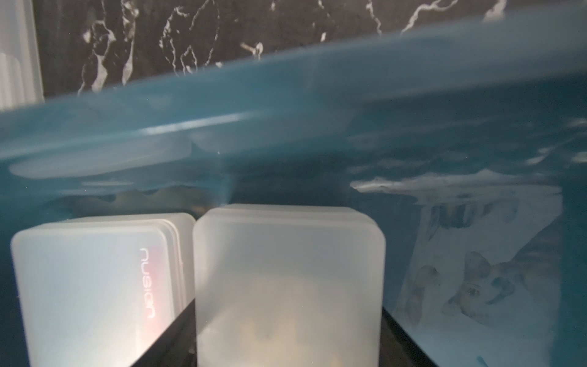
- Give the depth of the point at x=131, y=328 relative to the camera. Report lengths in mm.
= 80
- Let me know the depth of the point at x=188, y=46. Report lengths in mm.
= 98
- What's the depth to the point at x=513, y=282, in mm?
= 88
